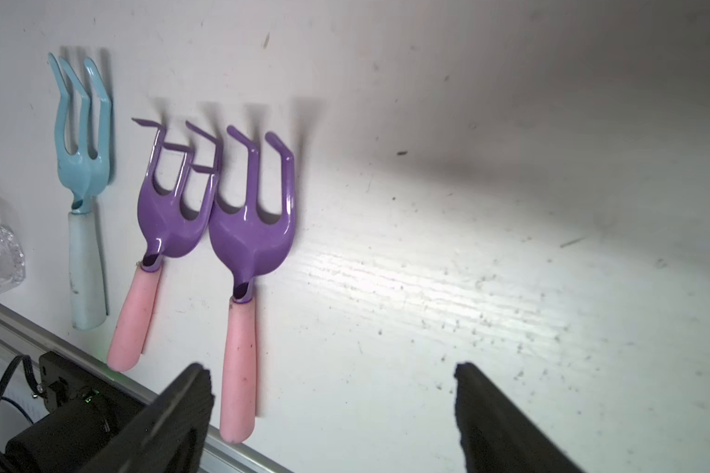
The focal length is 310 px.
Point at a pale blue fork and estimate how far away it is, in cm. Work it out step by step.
Pixel: (84, 172)
Opposite edges: (80, 81), (99, 325)
Size in pixels = √((99 − 80)² + (325 − 81)²) = 245 px
Physical size ≈ 19.9 cm
Depth = focal length × physical size / size in pixels = 310 × 19.9 / 245 = 25.2 cm
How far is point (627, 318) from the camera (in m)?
0.141
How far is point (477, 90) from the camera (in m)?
0.149
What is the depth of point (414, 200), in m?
0.168
